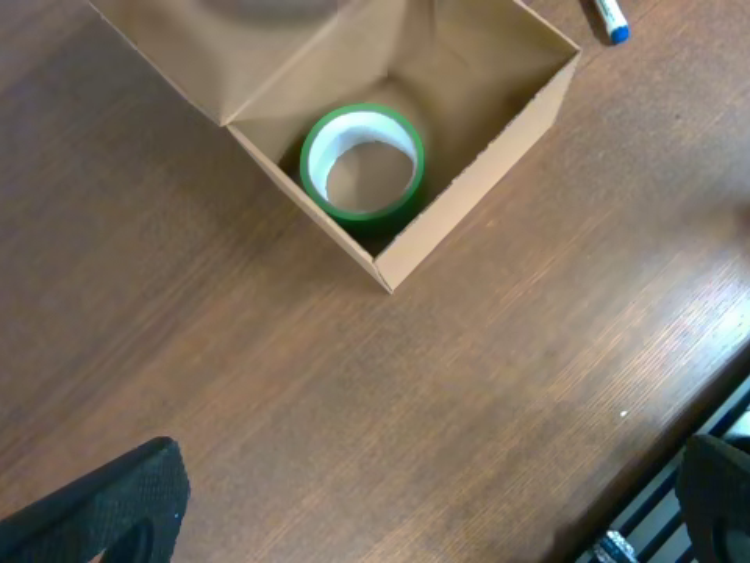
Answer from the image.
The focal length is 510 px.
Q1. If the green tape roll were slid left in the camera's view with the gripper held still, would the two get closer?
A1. no

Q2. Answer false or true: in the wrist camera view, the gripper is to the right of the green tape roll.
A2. true

